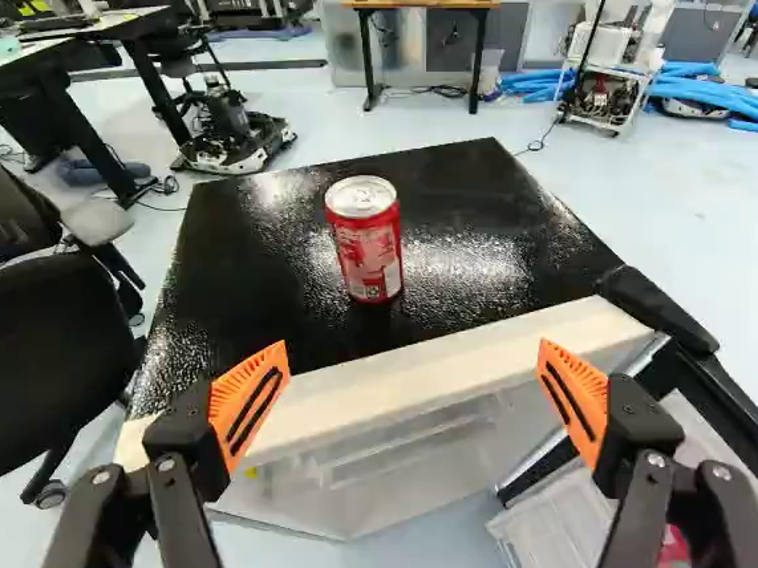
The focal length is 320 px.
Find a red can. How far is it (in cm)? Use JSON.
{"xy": [367, 243], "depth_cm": 24.5}
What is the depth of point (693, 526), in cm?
10.1
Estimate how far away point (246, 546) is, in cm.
77.9
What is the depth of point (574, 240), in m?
0.353
